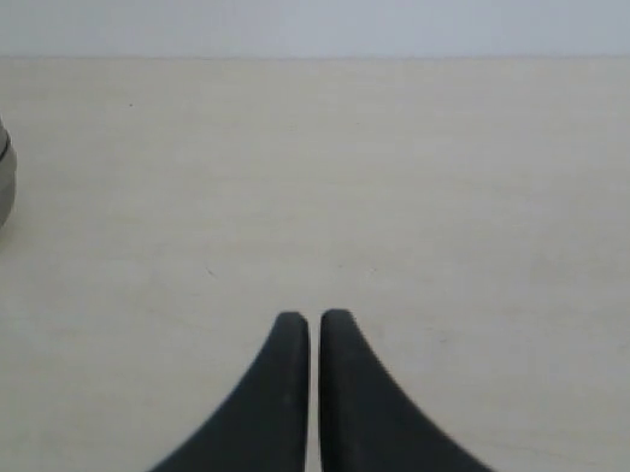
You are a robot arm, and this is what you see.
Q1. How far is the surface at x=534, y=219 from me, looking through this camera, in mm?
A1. 419

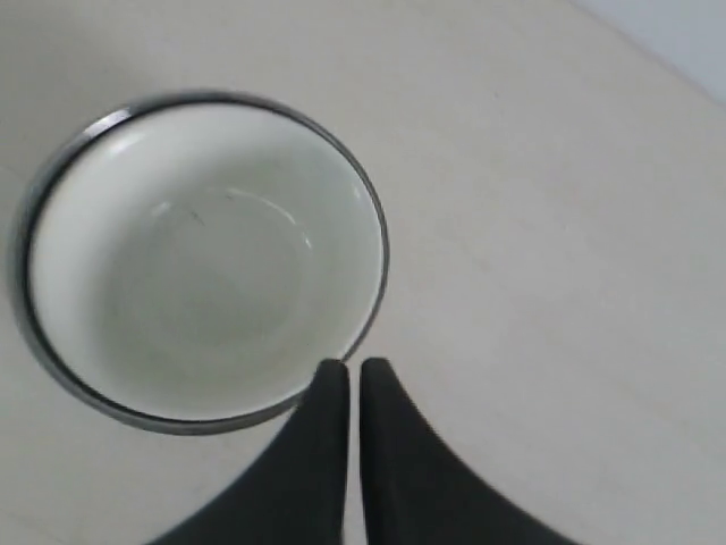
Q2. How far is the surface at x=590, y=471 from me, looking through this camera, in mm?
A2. 292

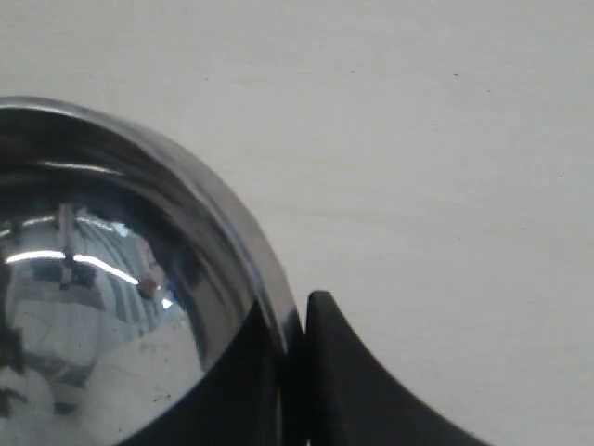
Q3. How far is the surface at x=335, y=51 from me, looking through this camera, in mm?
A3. 267

